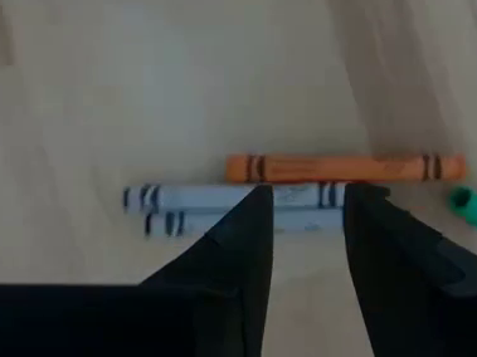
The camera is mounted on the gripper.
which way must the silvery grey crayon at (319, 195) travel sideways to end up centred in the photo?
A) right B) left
B) left
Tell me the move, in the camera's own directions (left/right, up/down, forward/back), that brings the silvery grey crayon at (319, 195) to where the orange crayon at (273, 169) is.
left: 0.016 m, then up: 0.009 m, then back: 0.000 m
